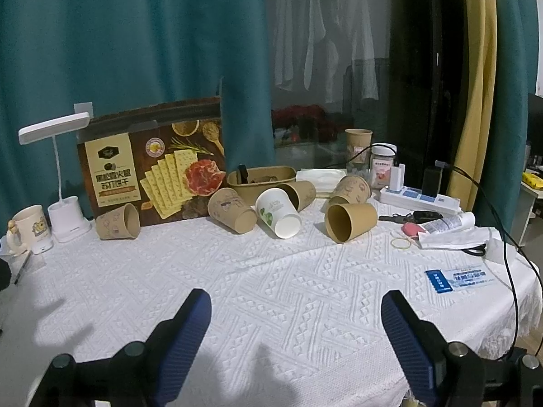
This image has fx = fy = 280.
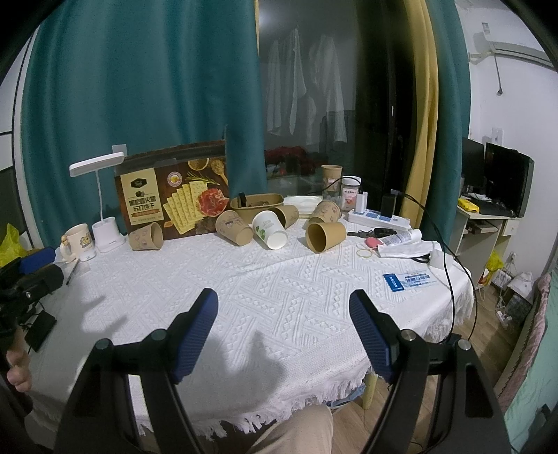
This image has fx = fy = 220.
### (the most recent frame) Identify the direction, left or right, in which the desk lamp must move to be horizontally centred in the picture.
right

